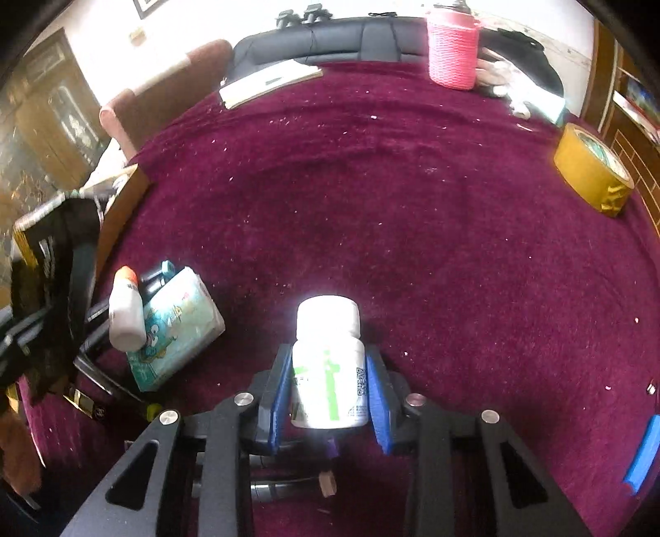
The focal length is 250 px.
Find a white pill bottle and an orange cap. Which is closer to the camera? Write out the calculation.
White pill bottle: pixel (328, 397), depth ≈ 9.2 cm
Orange cap: pixel (124, 273), depth ≈ 14.9 cm
Compare the depths: 9.2 < 14.9
Closer: white pill bottle
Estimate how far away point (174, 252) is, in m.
0.194
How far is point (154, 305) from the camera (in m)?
0.149
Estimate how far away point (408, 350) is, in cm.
12.6
